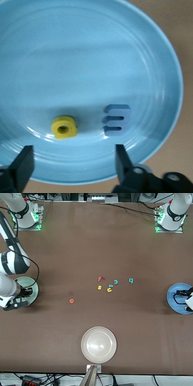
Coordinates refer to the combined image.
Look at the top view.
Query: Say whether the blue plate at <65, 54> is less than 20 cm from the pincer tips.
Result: Yes.
